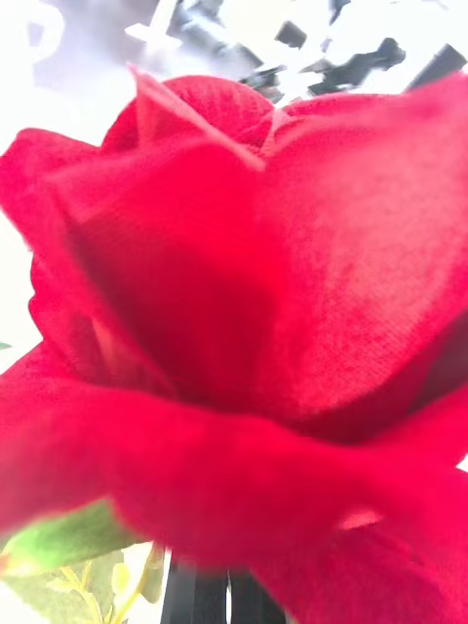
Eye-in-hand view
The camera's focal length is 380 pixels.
Along the camera's viewing axis, the spot at pixel (16, 263) is 0.5 m out.
By my estimate, the spot at pixel (17, 275) is 0.4 m from the camera.
From where the picture was taken, the spot at pixel (349, 55) is about 1.9 m away.
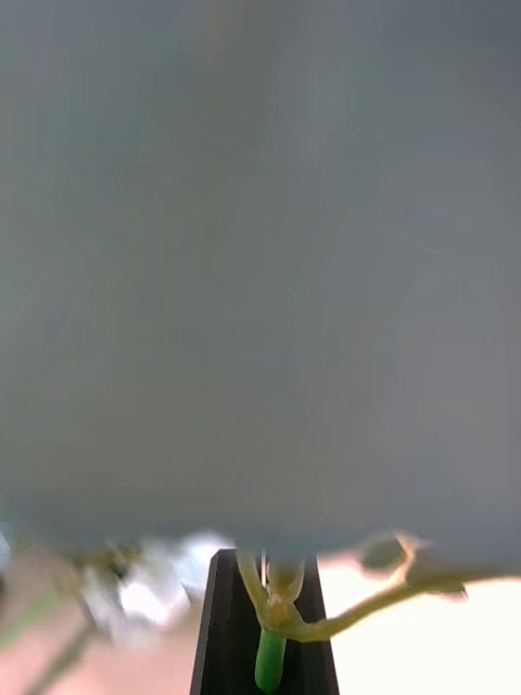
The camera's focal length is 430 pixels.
Along the camera's viewing axis, the spot at pixel (34, 629) is 0.3 m out.
By my estimate, the spot at pixel (378, 653) is 0.3 m from the camera.
From where the picture was taken, the spot at pixel (163, 636) is about 0.3 m away.
